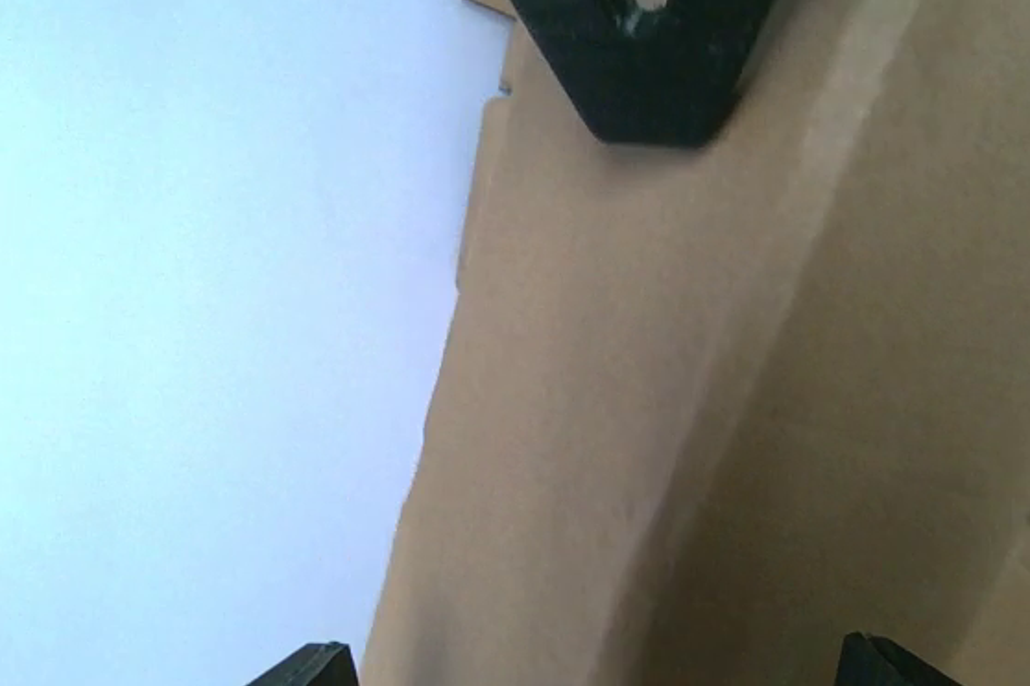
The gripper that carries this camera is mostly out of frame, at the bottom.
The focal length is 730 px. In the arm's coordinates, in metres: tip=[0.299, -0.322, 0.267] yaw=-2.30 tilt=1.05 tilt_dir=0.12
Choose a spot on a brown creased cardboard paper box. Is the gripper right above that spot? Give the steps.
Brown creased cardboard paper box: at (768, 380)
Where the gripper would land: (599, 682)
Gap right in the picture ~ 0.030 m
Gap up in the picture ~ 0.035 m
Picture right, in the arm's axes = (cos(yaw), sin(yaw)) = (cos(-2.30), sin(-2.30)) = (-0.666, -0.746)
Picture up, in the arm's axes = (-sin(yaw), cos(yaw)) = (0.746, -0.666)
Move = gap right * picture right + gap up * picture up = 0.030 * (-0.666, -0.746) + 0.035 * (0.746, -0.666) = (0.006, -0.046) m
New position = tip + move = (0.299, -0.322) + (0.006, -0.046) = (0.305, -0.368) m
Length of the move = sqrt(0.006**2 + (-0.046)**2) = 0.046 m
Lined up (within 0.02 m)? 0.046 >= 0.02, so no
